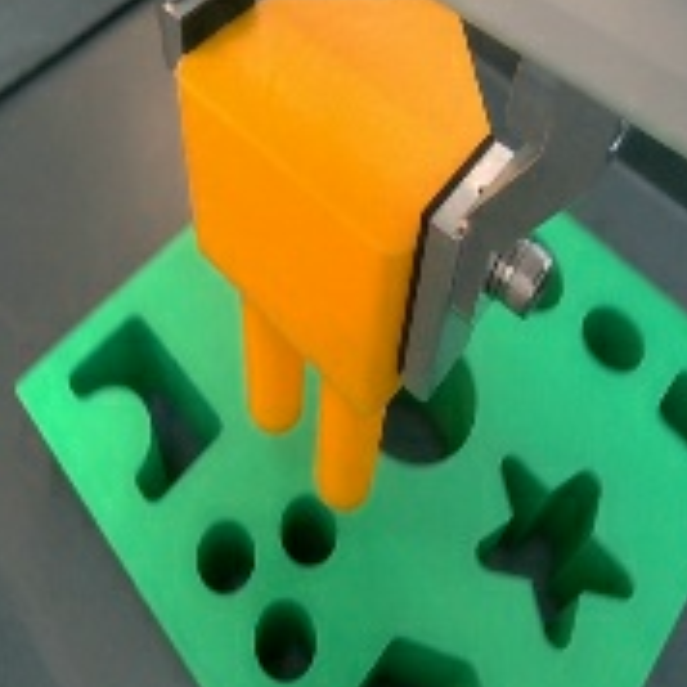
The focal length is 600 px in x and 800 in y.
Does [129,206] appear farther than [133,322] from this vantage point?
Yes

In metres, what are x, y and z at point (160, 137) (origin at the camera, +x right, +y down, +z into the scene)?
(-0.118, -0.099, 0.380)

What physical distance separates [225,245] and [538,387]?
0.161 metres

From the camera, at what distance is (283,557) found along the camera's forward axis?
219 millimetres

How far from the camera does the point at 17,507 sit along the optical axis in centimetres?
26.8

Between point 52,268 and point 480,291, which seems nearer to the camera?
point 480,291

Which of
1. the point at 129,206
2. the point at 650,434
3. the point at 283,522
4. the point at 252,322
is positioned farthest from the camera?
the point at 129,206

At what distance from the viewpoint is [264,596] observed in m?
0.213

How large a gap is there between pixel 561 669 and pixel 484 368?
9.3 centimetres

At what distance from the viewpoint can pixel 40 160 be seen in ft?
1.193

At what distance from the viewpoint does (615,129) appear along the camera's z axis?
0.090 metres

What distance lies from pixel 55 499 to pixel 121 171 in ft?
0.539

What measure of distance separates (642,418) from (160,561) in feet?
0.649

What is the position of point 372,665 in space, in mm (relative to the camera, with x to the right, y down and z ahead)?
(10, 83, 206)

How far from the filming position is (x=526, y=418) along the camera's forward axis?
25.3cm

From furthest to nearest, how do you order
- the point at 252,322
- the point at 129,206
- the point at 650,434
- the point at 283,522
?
the point at 129,206
the point at 650,434
the point at 283,522
the point at 252,322

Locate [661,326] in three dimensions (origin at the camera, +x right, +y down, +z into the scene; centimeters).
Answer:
(14.0, -0.5, 27.9)

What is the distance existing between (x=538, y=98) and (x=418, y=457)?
8.31 inches

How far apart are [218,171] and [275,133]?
2.0cm

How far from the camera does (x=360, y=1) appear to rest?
144mm

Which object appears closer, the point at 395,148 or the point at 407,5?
the point at 395,148

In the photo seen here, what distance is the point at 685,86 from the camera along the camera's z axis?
0.221 feet

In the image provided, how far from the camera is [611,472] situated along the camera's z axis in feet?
0.804
